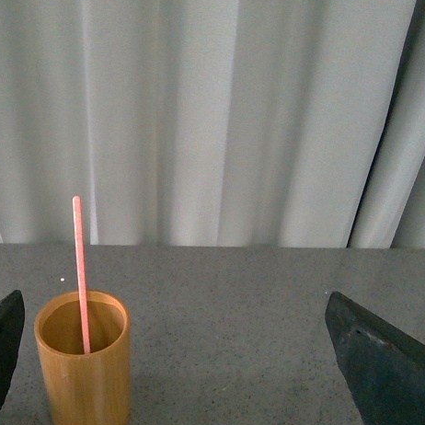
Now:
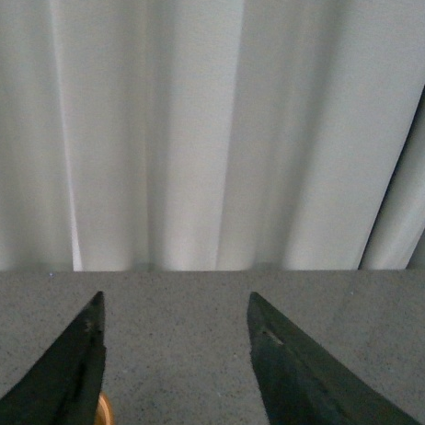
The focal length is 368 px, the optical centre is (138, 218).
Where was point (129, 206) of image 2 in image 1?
[141, 185]
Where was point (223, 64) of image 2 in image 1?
[222, 60]
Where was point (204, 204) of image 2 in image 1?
[207, 183]
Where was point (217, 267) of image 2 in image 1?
[218, 239]
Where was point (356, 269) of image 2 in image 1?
[344, 247]
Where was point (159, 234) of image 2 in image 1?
[167, 211]
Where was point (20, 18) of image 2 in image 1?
[55, 22]
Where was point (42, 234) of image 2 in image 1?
[64, 211]
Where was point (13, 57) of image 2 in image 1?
[47, 54]
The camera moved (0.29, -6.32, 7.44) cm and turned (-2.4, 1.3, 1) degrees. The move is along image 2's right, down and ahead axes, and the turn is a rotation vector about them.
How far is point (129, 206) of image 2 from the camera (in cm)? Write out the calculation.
Same point in image 1: (141, 185)
Lens distortion: small
Corrected for the turn = (141, 185) rotated by (2.4, -1.3, -1) degrees = (132, 169)
Parallax in y = 169 - 206 = -37 px
Pixels from centre = 169 - 218 = -49 px
Depth = (focal length · move down - pixels from centre · move ahead) / parallax = (368 · (-6.32) - (-49) · 7.44) / (-37) = (-2325.76 - (-364.56)) / (-37) = -1961.2 / (-37) = 53.0 cm
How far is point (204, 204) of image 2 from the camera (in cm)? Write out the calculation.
Same point in image 1: (207, 183)
Lens distortion: small
Corrected for the turn = (207, 183) rotated by (2.4, -1.3, -1) degrees = (198, 166)
Parallax in y = 166 - 204 = -38 px
Pixels from centre = 166 - 218 = -52 px
Depth = (focal length · move down - pixels from centre · move ahead) / parallax = (368 · (-6.32) - (-52) · 7.44) / (-38) = (-2325.76 - (-386.88)) / (-38) = -1938.88 / (-38) = 51.0 cm
